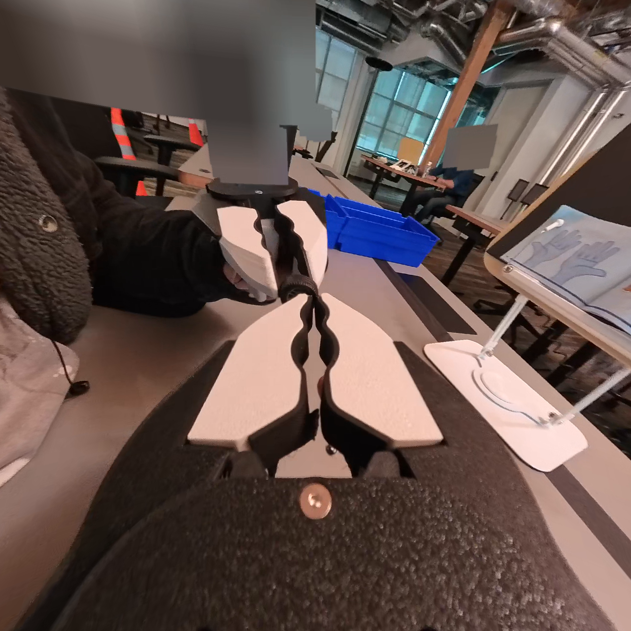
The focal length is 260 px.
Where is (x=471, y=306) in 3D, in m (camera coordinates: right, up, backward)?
(1.482, 0.083, -2.510)

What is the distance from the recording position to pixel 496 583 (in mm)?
40

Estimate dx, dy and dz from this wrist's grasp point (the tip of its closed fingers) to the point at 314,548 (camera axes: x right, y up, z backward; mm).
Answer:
(0, -47, 100)

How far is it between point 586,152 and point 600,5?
158.9 cm

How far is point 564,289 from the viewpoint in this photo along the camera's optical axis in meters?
0.34

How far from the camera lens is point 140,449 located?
0.203 feet

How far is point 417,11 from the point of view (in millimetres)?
4144

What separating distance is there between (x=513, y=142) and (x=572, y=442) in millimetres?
5828

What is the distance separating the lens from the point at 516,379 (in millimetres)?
471

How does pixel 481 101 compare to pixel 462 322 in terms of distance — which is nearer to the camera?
pixel 462 322

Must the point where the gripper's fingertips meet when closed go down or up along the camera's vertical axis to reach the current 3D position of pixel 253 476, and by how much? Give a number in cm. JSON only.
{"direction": "down", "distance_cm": 4.3}

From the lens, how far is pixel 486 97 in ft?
16.18

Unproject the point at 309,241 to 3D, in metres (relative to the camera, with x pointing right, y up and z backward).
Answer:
(-0.004, 0.046, -0.165)

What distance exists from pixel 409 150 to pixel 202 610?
3760 millimetres

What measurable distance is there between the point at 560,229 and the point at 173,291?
1.748 feet

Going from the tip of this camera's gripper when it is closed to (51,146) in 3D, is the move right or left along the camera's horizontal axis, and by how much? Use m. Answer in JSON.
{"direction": "left", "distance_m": 0.228}

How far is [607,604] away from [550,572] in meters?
0.36

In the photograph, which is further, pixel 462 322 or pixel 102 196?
pixel 462 322

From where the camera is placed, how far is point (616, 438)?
1567mm

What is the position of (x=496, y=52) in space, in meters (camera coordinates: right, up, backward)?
(2.522, 3.673, -3.691)

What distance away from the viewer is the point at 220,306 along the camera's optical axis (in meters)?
0.41

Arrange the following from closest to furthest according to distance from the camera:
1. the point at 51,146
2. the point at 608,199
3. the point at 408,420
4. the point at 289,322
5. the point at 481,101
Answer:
the point at 408,420
the point at 289,322
the point at 51,146
the point at 608,199
the point at 481,101

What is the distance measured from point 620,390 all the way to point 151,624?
3.12 metres

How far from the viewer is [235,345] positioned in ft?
0.31

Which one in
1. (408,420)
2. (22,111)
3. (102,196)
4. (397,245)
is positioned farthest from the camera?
(397,245)

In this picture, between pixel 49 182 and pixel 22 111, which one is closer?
pixel 22 111

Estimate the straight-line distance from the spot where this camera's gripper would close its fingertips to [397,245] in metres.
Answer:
0.69
